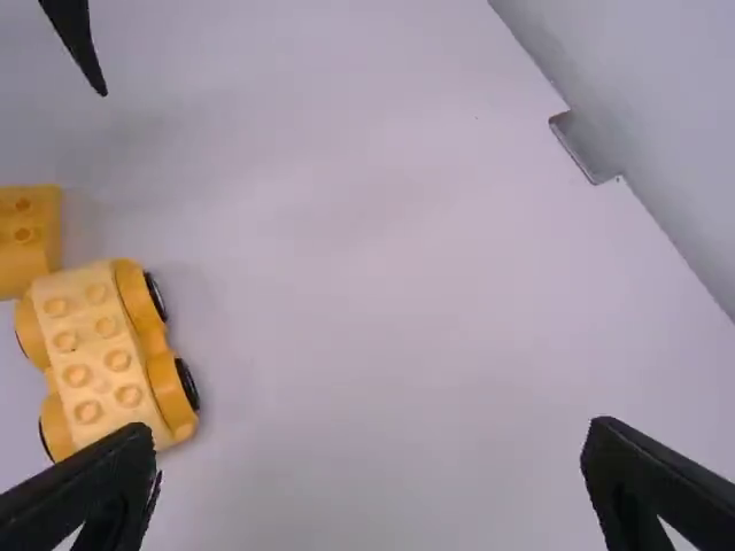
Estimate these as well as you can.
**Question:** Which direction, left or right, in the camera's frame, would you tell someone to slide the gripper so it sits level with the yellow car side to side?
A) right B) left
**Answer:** B

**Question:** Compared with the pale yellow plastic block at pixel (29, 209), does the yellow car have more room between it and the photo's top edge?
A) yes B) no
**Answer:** A

